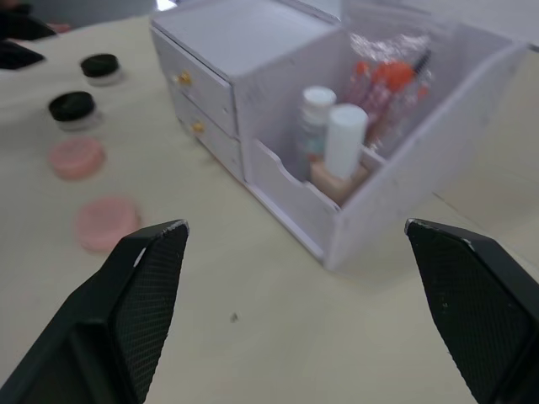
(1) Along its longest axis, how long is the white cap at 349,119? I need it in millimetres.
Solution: Approximately 49 mm.
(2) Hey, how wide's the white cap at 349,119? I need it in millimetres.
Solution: Approximately 24 mm.
